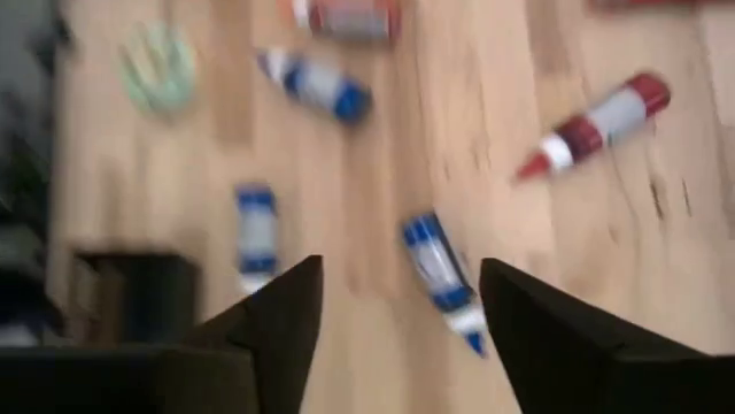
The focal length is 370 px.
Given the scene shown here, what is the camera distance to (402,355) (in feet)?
1.038

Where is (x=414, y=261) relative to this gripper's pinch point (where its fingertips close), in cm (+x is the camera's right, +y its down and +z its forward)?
(2.9, 2.6, 21.3)

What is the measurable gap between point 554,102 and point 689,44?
0.369 ft

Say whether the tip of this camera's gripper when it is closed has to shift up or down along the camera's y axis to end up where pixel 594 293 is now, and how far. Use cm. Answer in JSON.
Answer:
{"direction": "down", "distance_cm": 4.9}

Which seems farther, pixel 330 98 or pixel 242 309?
pixel 330 98

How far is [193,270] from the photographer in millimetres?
356

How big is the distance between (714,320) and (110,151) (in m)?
0.562

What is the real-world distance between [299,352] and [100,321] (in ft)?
1.179

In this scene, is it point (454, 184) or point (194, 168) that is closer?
point (454, 184)

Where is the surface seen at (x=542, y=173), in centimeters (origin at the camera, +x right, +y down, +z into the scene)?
(14.6, -3.0, 31.1)

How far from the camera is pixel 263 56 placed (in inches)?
14.43

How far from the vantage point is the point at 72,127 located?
1.314ft

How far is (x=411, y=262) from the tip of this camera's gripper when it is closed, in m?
0.217

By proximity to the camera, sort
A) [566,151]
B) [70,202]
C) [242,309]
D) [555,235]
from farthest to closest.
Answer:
[70,202] > [555,235] > [566,151] > [242,309]

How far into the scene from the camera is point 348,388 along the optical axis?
1.055ft

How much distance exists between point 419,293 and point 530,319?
0.246m

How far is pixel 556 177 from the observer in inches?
12.15

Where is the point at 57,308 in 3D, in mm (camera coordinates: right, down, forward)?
(-317, 101, 378)

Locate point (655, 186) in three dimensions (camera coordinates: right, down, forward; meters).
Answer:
(0.229, -0.018, 0.294)

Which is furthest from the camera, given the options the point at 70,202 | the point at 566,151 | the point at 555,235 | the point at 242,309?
the point at 70,202

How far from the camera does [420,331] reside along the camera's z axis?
31.6 cm

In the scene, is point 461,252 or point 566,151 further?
point 461,252

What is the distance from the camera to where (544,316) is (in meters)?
0.072

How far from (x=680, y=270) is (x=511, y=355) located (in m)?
0.288

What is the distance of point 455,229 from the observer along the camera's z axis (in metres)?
0.319

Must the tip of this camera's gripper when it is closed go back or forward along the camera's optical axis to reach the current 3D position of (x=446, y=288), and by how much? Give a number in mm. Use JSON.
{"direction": "forward", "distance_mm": 177}

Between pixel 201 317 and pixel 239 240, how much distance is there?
82mm
